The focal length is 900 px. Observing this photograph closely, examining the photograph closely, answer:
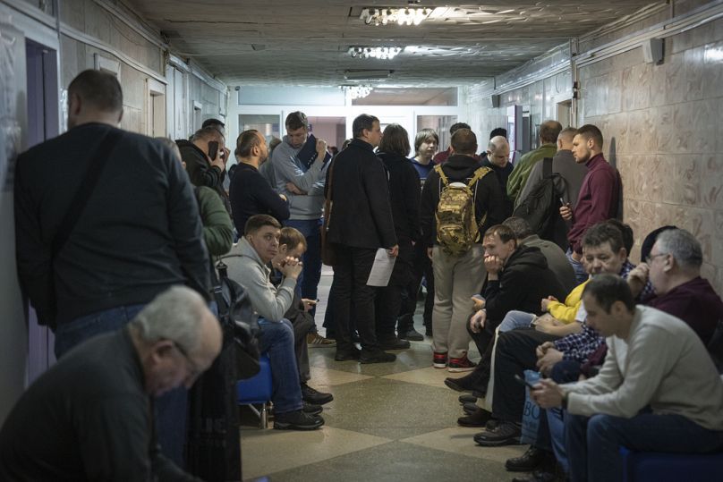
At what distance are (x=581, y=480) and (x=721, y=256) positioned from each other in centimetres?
245

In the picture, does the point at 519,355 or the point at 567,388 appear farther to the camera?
the point at 519,355

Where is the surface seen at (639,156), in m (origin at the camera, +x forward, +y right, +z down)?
(6.63, 2.04, -0.62)

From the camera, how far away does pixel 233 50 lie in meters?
9.09

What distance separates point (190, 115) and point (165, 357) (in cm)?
793

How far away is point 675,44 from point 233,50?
464cm

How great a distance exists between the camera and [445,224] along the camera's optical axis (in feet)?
19.6

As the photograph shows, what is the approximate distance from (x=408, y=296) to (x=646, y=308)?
157 inches

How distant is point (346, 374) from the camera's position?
5922mm

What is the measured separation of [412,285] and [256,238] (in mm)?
2725

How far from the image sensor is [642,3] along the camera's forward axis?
609 centimetres

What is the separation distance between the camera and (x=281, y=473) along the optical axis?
405cm

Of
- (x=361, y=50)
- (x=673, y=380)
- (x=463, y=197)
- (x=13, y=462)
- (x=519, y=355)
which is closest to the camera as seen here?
(x=13, y=462)

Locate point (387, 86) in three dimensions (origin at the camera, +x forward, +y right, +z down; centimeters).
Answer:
(1445, 42, -248)

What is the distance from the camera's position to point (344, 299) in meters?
6.16

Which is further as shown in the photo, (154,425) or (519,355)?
(519,355)

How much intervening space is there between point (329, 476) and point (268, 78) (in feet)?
30.9

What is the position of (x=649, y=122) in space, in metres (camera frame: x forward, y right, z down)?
(6.44, 2.05, -0.85)

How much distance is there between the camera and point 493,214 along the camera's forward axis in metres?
6.12

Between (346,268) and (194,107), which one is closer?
(346,268)

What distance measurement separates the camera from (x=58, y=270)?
9.30 feet

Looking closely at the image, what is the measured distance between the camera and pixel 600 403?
315 cm

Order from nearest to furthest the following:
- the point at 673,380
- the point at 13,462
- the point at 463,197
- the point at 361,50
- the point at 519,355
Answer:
the point at 13,462 → the point at 673,380 → the point at 519,355 → the point at 463,197 → the point at 361,50
